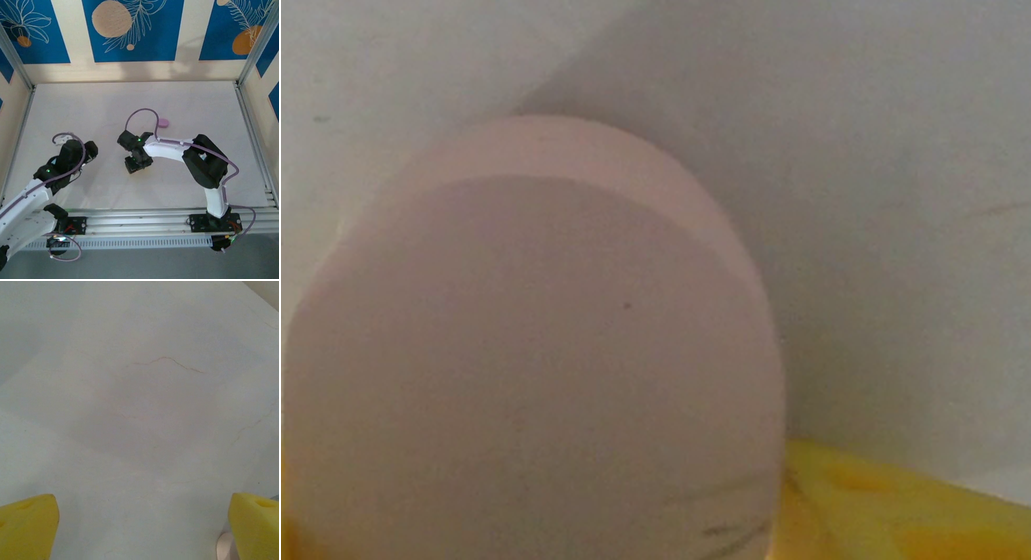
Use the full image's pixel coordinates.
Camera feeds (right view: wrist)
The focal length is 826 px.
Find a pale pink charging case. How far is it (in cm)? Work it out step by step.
Position in the image: (535, 386)
Endpoints: (284, 398), (783, 398)
Size in the image = 783 - 284 = 499 px
Real size ≈ 4.1 cm
Distance = focal length * real size / size in the image = 826 * 4.1 / 499 = 6.8 cm
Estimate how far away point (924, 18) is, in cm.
7.4
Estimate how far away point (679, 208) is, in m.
0.067
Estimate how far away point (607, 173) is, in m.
0.066
